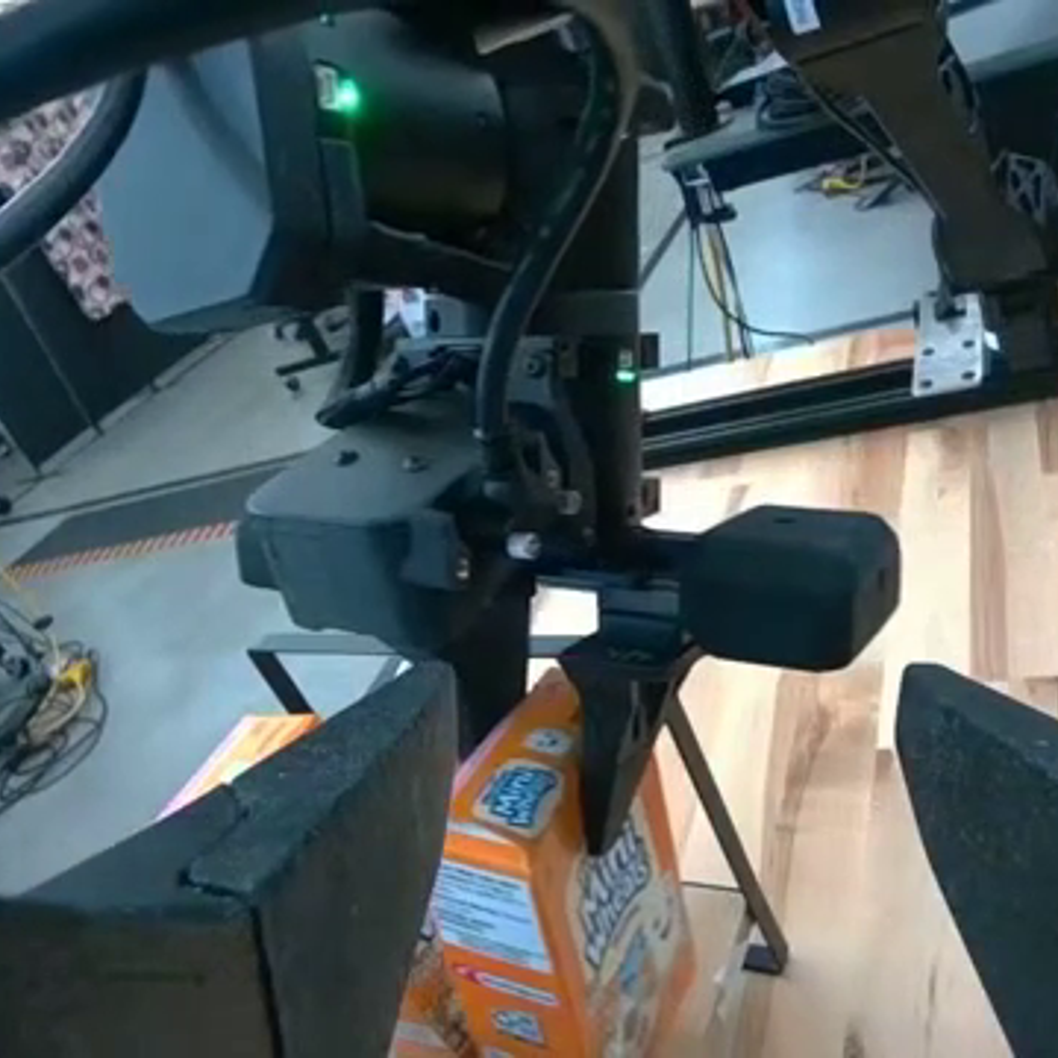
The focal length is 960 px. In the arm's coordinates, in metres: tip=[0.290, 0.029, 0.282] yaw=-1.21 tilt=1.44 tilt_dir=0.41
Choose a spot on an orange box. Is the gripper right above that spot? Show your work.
Orange box: at (562, 924)
Where the gripper would land: below the image
Offset right in the image ≈ -0.069 m
Offset up in the image ≈ 0.097 m
Image right, in the arm's axes = (cos(yaw), sin(yaw)) = (cos(-1.21), sin(-1.21)) = (0.353, -0.936)
Image up, in the arm's axes = (-sin(yaw), cos(yaw)) = (0.936, 0.353)
Move = offset right · image right + offset up · image up = -0.069 · (0.353, -0.936) + 0.097 · (0.936, 0.353) = (0.066, 0.099) m
Goal = tip + move = (0.290, 0.029) + (0.066, 0.099) = (0.356, 0.128) m
Length of the move = √(0.066² + 0.099²) = 0.119 m
Lined up (within 0.02 m)? 0.119 ≥ 0.02, so no
